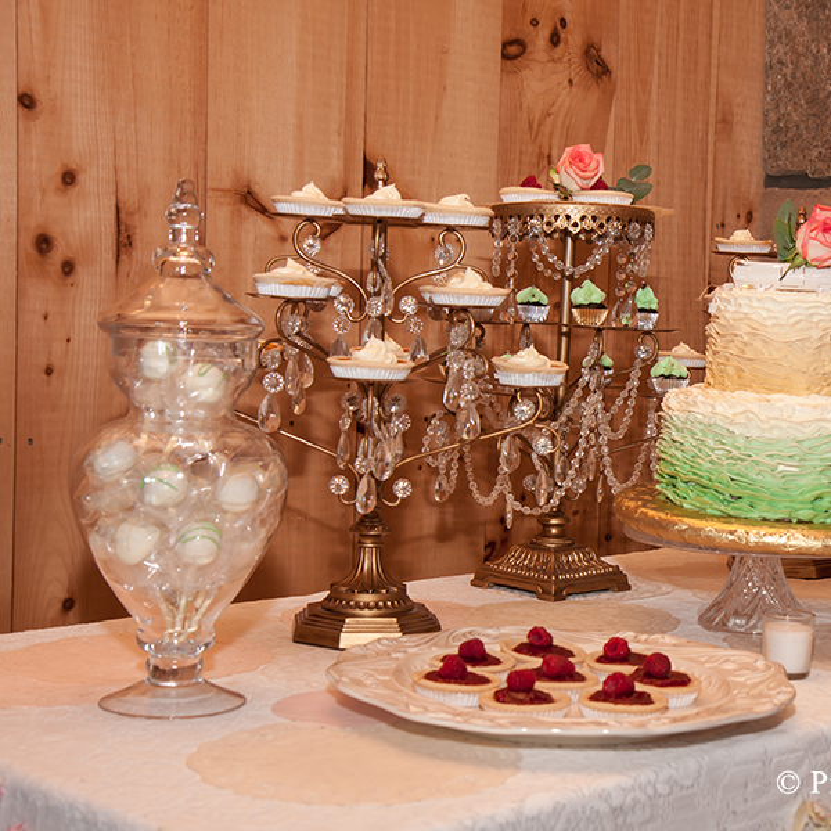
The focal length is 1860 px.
Tell me the distance between the apothecary jar lid at (182,288) and the glass apothecary jar at (179,471). Reply in plain English.
=> Roughly 0.5 feet in a straight line.
Tell me the distance between the mini tart with raspberries at (525,697) and the gold chandelier dessert stand at (603,231). Reply in plain English.
=> Roughly 2.3 feet in a straight line.
Tell me the distance between the white scalloped platter at (711,709) and the glass pedestal cake stand at (770,549). Reply in plain English.
=> Roughly 0.8 feet in a straight line.
